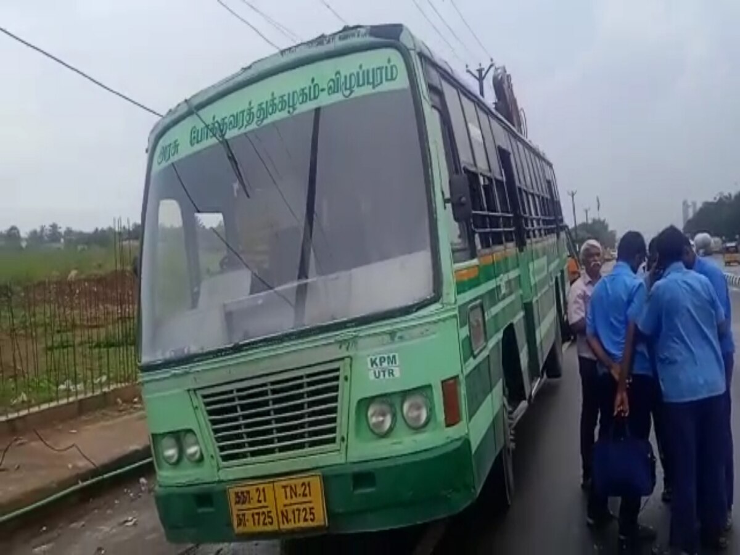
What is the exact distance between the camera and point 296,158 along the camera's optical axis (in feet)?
16.7

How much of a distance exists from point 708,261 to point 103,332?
38.7 feet

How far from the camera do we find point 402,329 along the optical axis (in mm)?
4508

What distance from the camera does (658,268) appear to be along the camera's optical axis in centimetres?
563

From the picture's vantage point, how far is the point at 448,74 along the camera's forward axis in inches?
232

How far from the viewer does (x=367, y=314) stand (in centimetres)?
459

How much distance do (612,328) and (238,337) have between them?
2.39 metres

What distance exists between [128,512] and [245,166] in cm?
410

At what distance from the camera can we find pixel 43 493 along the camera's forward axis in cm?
807

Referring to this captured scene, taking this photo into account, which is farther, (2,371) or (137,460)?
(2,371)

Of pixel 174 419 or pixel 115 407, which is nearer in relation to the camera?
pixel 174 419

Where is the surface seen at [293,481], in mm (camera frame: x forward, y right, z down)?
(4602, -380, 1010)

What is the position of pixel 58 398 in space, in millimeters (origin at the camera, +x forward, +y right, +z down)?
(11008, -3687, 1436)

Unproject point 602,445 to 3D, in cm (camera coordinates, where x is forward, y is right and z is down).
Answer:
(569, 142, 103)

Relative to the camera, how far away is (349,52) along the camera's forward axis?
16.7 feet

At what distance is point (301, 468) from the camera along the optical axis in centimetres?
460

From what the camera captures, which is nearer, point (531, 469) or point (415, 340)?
point (415, 340)

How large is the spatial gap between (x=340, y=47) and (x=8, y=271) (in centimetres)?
1338

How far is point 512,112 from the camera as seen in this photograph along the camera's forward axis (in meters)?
27.3

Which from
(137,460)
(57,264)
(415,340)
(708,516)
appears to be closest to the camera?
(415,340)

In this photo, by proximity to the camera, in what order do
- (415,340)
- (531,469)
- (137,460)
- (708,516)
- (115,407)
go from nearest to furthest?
1. (415,340)
2. (708,516)
3. (531,469)
4. (137,460)
5. (115,407)

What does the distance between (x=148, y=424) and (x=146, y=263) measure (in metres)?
0.95

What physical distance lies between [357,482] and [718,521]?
233 cm
